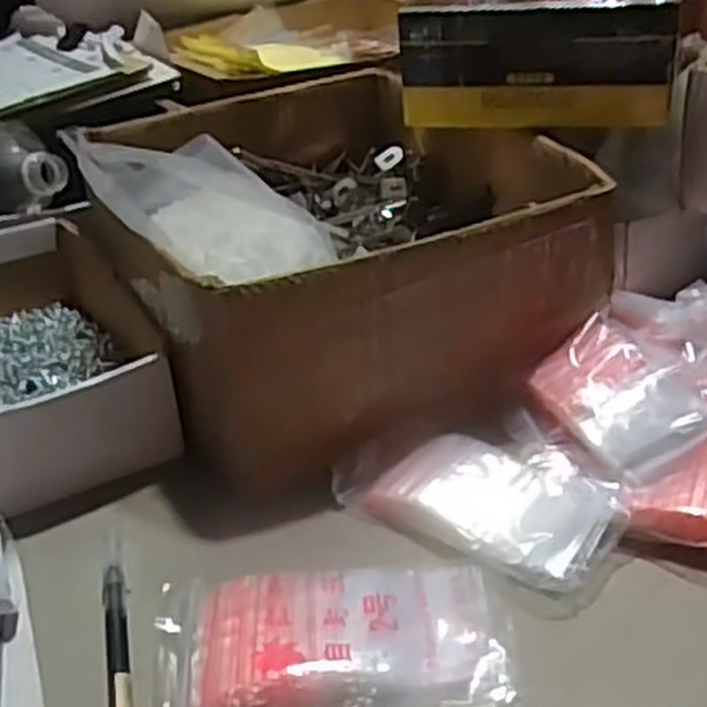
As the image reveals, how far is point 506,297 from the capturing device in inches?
19.61

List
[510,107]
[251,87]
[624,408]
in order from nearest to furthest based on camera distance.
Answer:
[624,408] < [510,107] < [251,87]

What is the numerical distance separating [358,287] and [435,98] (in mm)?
215

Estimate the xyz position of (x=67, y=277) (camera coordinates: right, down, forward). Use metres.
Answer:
(-0.212, -0.057, 0.693)

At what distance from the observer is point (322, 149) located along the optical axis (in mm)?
757

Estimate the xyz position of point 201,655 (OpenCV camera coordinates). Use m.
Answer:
(-0.063, 0.125, 0.386)

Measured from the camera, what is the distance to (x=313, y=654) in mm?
374

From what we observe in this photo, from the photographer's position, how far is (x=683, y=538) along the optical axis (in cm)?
41.5

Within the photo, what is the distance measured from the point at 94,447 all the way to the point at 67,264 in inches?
9.28

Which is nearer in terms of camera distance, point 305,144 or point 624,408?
point 624,408

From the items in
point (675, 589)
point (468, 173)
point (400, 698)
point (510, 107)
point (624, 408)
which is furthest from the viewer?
point (468, 173)

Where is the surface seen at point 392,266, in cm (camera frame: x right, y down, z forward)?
(1.9, -4.3, 46.1)

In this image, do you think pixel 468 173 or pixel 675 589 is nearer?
pixel 675 589

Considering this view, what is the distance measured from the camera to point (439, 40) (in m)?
0.598

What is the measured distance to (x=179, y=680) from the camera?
1.238ft

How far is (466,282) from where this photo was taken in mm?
482

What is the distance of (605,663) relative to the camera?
377 mm

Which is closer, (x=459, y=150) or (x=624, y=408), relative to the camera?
(x=624, y=408)

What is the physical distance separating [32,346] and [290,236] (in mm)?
217

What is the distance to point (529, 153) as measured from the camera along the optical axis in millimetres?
602

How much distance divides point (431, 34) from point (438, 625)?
0.384 metres

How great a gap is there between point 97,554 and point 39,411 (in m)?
0.078

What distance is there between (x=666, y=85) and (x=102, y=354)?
0.390m
